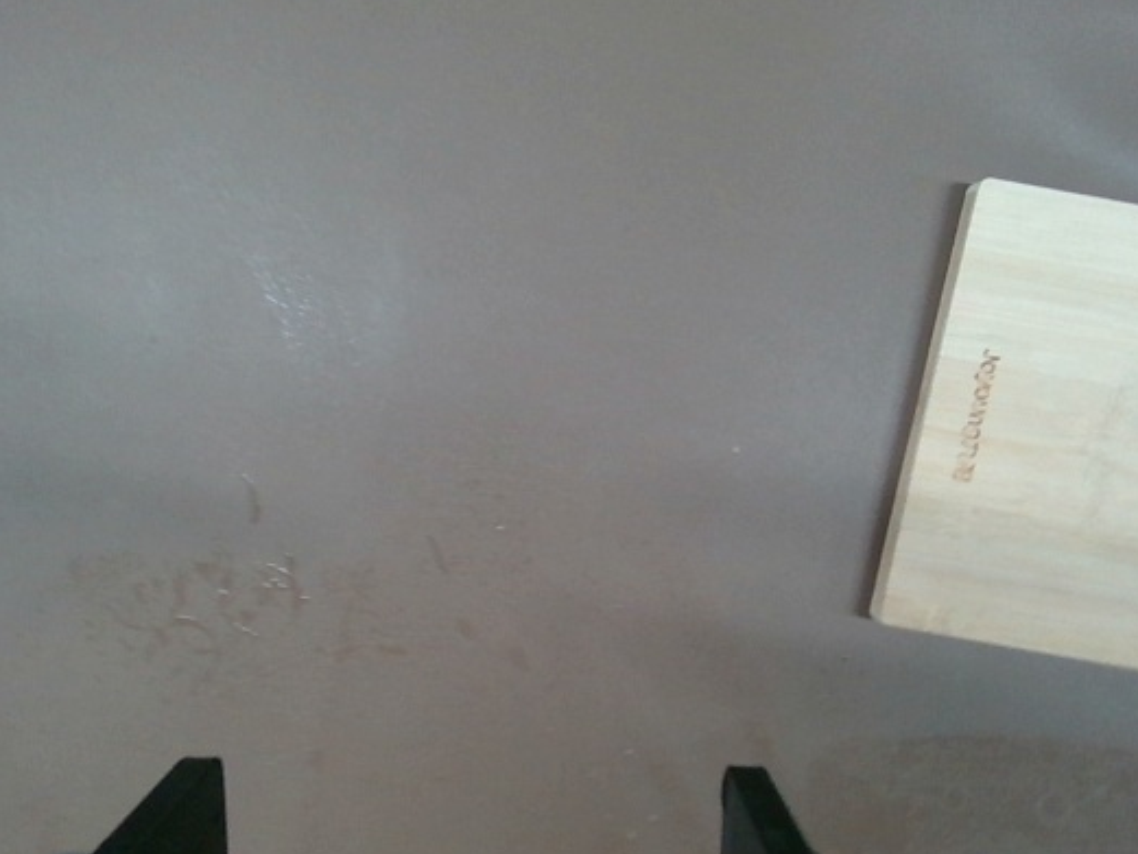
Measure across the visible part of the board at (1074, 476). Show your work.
Real size: about 24.2 cm
Edges: (1043, 652), (1123, 204)
Apparent size = sqrt((1123 - 1043)^2 + (652 - 204)^2) = 455 px
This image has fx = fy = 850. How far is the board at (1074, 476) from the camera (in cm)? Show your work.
Depth = focal length * real size / apparent size = 850 * 24.2 / 455 = 45.2 cm
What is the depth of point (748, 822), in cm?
13.2
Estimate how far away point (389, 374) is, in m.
0.469
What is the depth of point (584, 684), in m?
0.486
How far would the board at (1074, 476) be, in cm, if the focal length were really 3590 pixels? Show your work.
Depth = focal length * real size / apparent size = 3590 * 24.2 / 455 = 190.9 cm
